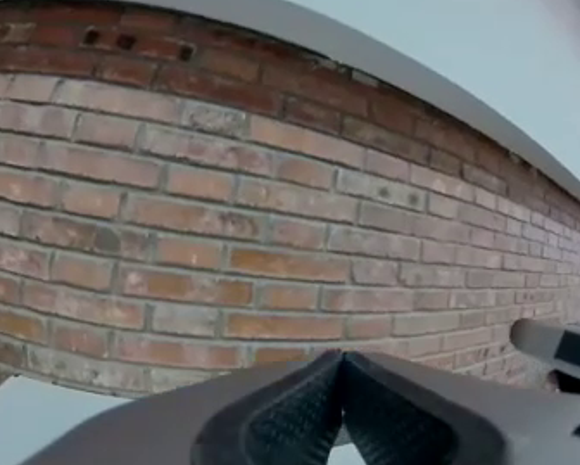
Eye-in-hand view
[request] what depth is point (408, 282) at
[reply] 55.9 cm
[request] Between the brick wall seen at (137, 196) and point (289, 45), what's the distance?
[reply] 41.2 cm
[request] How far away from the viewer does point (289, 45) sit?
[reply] 47.6 cm
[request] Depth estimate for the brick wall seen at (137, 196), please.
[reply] 42.4 cm
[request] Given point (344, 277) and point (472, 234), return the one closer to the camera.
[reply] point (344, 277)
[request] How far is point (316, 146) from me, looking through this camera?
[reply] 49.9 cm
